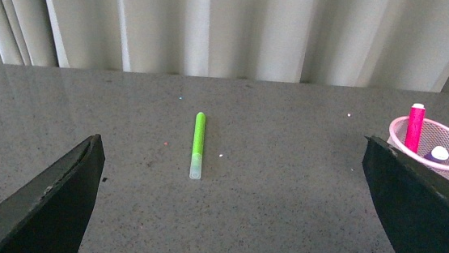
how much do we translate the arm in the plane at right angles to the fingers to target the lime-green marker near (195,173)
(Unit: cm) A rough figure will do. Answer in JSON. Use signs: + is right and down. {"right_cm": -2, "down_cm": 26}
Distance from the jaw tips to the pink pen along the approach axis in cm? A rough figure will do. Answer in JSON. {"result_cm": 24}
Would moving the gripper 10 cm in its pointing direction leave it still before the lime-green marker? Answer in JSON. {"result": true}
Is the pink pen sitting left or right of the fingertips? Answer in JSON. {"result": "right"}
